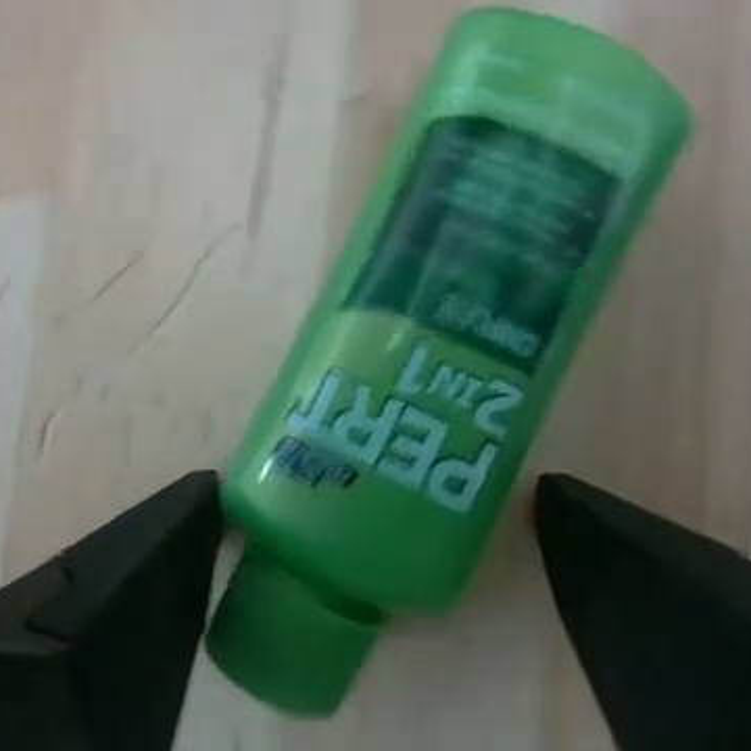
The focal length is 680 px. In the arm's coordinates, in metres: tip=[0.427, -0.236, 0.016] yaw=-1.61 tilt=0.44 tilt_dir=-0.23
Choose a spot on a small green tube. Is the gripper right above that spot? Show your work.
Small green tube: pixel (447, 366)
Going straight down, the gripper lands at: (379, 499)
Gap right in the image ≈ 0.003 m
Gap up in the image ≈ 0.018 m
Image right, in the arm's axes = (cos(yaw), sin(yaw)) = (cos(-1.61), sin(-1.61)) = (-0.039, -0.999)
Image up, in the arm's axes = (-sin(yaw), cos(yaw)) = (0.999, -0.039)
Move = gap right × image right + gap up × image up = 0.003 × (-0.039, -0.999) + 0.018 × (0.999, -0.039) = (0.018, -0.004) m
Goal = tip + move = (0.427, -0.236) + (0.018, -0.004) = (0.445, -0.240) m
Length of the move = √(0.018² + (-0.004)²) = 0.018 m
Lined up (within 0.02 m)? 0.018 < 0.02, so yes
